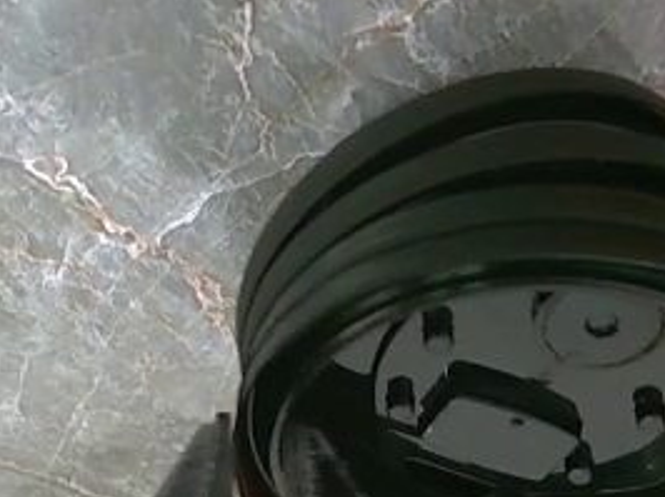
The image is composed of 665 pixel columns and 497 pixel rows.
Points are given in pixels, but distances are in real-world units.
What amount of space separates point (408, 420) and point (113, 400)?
0.07m

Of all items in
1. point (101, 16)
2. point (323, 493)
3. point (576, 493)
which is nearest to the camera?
point (323, 493)

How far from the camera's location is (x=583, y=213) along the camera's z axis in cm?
13.3

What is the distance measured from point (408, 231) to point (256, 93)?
0.04 meters

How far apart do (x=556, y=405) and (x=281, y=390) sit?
48 mm

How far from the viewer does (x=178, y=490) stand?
0.11m

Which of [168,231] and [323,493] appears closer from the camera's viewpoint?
[323,493]

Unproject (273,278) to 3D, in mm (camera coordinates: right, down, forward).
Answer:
(-10, 5, 156)

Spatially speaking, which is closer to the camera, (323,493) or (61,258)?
(323,493)

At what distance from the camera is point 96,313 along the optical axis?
18.6 cm

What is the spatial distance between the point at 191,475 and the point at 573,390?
0.238 feet

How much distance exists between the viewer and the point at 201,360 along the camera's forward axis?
0.20 meters

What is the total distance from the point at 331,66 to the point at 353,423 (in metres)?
0.06

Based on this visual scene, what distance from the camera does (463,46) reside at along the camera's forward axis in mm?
166

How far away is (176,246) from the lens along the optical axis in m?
0.18

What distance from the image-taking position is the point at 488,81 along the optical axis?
16.2 centimetres

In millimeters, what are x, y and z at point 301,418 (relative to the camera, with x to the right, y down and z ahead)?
(-5, 27, 156)

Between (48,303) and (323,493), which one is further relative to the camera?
(48,303)

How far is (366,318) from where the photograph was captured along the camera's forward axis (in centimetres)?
13.6

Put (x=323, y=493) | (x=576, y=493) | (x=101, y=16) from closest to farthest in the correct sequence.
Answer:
(x=323, y=493) → (x=101, y=16) → (x=576, y=493)

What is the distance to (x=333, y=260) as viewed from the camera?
0.472 ft

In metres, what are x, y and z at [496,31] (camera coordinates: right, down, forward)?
(0.027, -0.035, 0.165)

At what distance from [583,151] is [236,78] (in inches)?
2.25
